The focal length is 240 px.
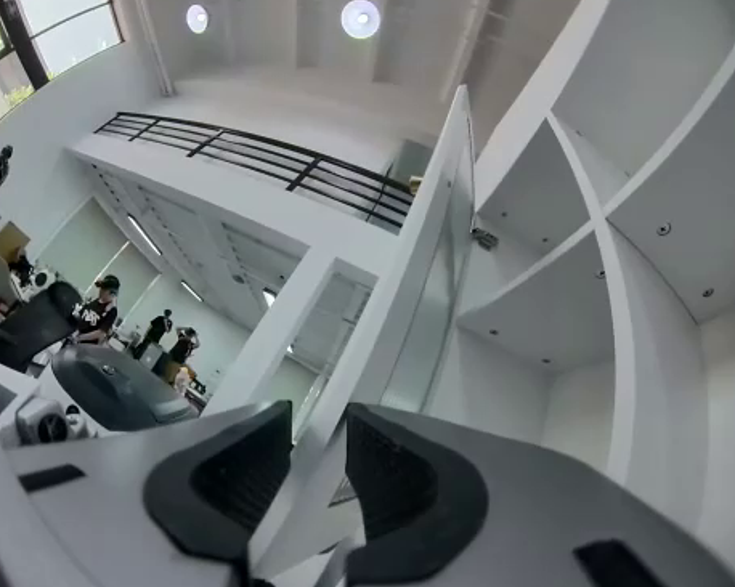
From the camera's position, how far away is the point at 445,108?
9.984 ft

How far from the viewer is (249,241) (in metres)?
2.571

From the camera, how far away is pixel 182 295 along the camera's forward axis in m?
5.168

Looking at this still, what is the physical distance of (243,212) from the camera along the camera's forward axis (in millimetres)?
1796

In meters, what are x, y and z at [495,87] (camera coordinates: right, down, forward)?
(1.934, -2.869, 2.700)

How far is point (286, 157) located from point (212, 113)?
6.571ft

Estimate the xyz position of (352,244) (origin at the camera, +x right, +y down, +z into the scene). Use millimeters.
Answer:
(-113, -378, 1843)

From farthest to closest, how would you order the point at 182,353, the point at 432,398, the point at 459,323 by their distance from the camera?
1. the point at 182,353
2. the point at 459,323
3. the point at 432,398

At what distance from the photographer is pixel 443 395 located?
0.363 meters

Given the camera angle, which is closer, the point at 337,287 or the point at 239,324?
the point at 337,287

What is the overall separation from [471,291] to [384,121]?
349.2 centimetres

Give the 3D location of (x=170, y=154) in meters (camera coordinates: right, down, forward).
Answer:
(-2.171, -1.608, 1.958)

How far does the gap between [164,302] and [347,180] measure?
227.89 inches

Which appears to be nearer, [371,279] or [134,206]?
[371,279]

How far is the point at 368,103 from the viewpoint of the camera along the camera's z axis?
300.4 centimetres

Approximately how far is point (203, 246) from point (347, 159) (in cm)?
238.3

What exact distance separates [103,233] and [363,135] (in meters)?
5.679

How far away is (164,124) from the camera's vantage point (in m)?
2.358

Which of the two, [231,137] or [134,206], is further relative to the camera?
[134,206]

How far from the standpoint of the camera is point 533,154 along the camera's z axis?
0.404 m

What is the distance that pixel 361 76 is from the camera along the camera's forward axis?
2952mm

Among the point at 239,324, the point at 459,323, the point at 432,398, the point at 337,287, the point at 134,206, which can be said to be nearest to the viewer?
the point at 432,398

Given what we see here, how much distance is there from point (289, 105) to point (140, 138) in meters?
2.284
